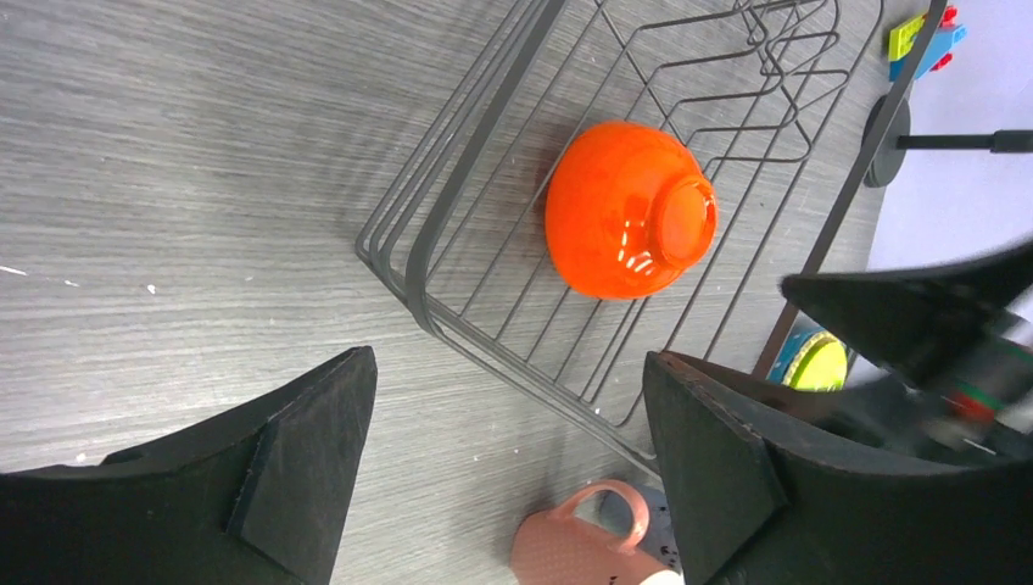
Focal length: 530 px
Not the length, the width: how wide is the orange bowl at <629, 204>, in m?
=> 0.097 m
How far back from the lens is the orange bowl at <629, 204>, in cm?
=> 28.0 cm
